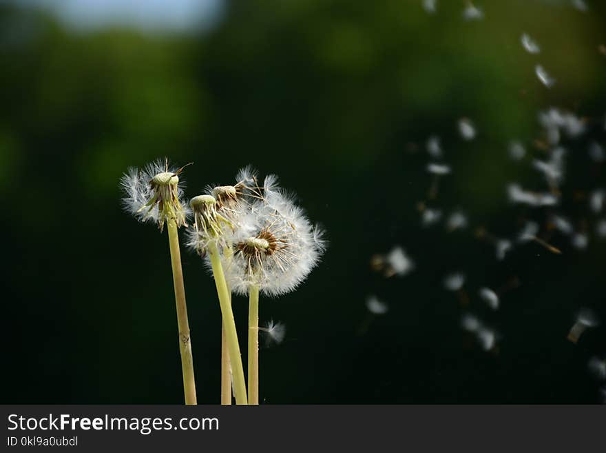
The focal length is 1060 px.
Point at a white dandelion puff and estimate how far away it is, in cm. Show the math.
Position in the image: (273, 245)
Endpoints: (246, 294), (290, 197)
Apparent size = sqrt((290 - 246)^2 + (294 - 197)^2) = 107 px
Real size ≈ 4.4 cm
Distance from the camera = focal length * real size / apparent size = 1060 * 4.4 / 107 = 43.6 cm
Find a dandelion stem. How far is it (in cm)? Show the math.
Position in the image: (182, 314)
Endpoints: (171, 219), (191, 403)
Apparent size = sqrt((191 - 171)^2 + (403 - 219)^2) = 185 px
Real size ≈ 7.1 cm
Distance from the camera = focal length * real size / apparent size = 1060 * 7.1 / 185 = 40.7 cm
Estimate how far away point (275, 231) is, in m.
0.442
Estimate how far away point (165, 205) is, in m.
0.408
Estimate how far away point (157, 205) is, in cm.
41.5
